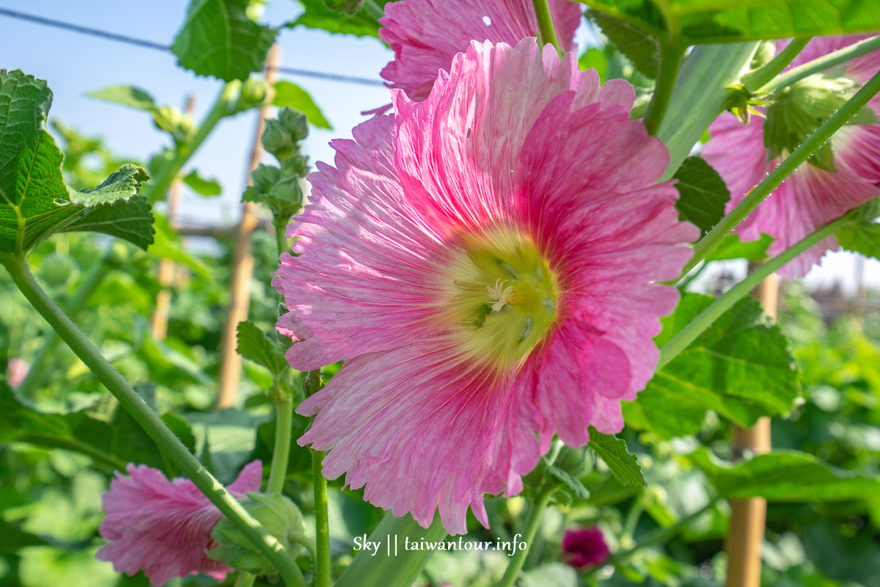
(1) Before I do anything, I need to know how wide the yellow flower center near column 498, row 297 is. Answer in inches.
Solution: ~1.2in.
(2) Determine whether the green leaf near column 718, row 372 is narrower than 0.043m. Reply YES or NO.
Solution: NO.
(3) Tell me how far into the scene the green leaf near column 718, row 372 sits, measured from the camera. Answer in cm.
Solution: ~34.9cm.
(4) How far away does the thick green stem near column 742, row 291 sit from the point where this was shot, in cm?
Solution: ~26.7cm.
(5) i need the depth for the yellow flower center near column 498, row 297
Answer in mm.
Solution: ~256mm.
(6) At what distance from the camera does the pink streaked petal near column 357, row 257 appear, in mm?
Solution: ~231mm.
